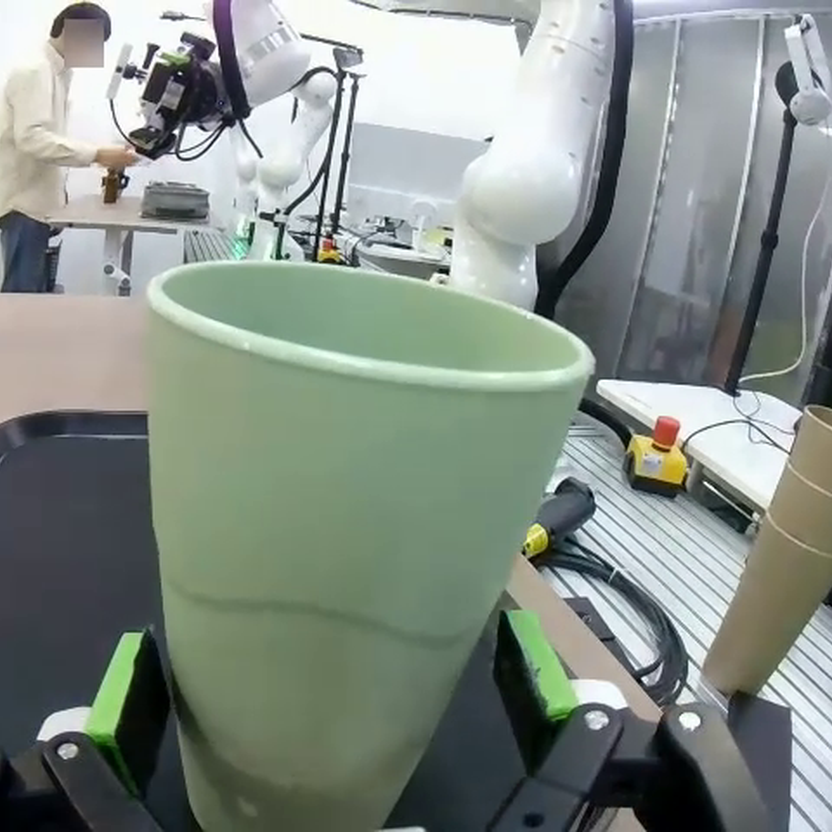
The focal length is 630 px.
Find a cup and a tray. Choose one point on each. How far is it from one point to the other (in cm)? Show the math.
Cup: pixel (359, 425), depth: about 8.2 cm
Tray: pixel (44, 538), depth: about 28.2 cm
Gap across the image: about 15.5 cm
Depth gap = 28.2 - 8.2 = 20.0 cm
Total distance = sqrt(gap across the image^2 + depth gap^2) = sqrt(15.5^2 + 20.0^2) = 25.3 cm
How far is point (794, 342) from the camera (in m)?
2.09
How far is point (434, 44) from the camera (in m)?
3.02
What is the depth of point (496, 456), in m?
0.09
